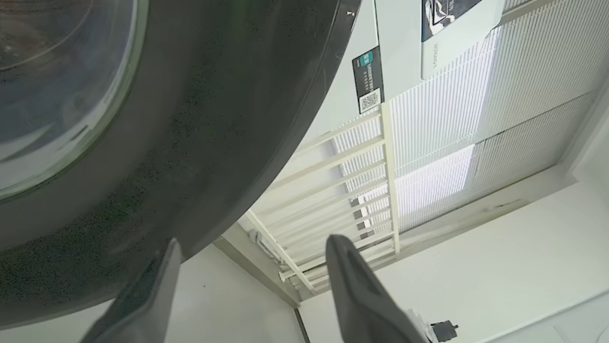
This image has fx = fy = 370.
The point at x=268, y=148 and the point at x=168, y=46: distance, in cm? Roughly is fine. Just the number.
7
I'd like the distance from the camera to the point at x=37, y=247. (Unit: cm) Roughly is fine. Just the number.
23
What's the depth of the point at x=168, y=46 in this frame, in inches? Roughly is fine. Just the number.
7
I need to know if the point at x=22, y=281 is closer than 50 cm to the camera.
yes
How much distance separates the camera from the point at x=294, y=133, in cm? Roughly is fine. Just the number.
19
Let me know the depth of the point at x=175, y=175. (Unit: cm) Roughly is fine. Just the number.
23
